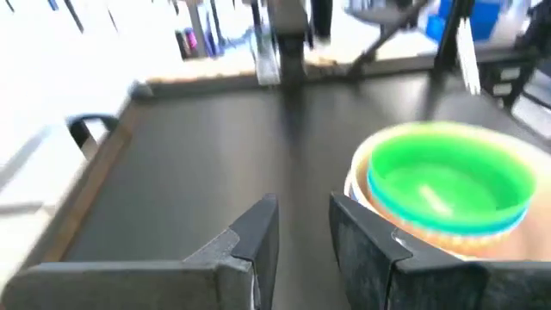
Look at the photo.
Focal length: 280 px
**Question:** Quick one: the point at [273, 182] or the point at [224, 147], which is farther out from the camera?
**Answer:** The point at [224, 147]

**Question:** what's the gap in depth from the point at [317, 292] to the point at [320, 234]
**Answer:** 5.2 centimeters

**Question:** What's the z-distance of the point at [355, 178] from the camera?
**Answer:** 24.5 centimeters

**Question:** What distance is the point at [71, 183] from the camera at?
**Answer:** 38.6 centimeters

